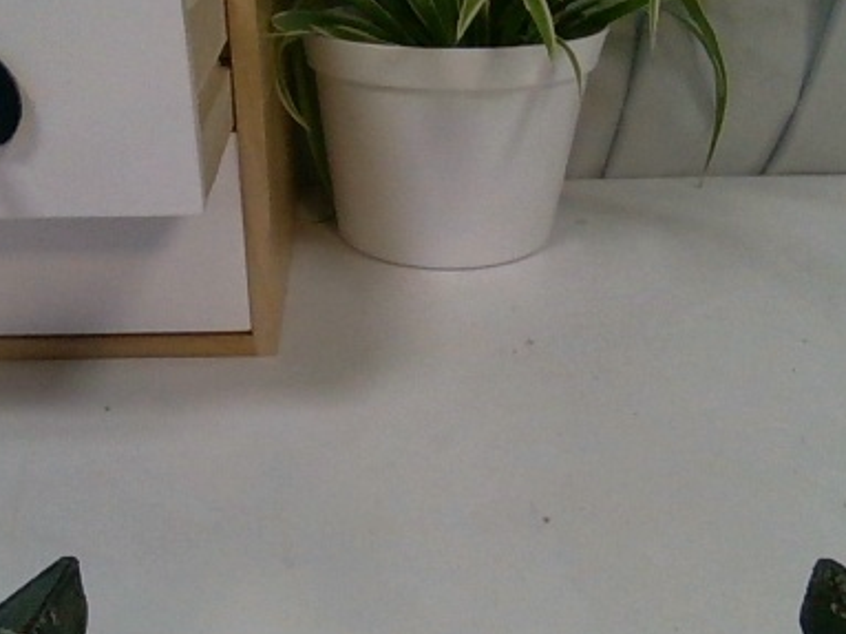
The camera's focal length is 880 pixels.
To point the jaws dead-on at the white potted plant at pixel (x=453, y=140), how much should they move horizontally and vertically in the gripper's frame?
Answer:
5 cm right, then 6 cm down
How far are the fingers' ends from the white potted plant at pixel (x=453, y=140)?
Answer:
41 cm
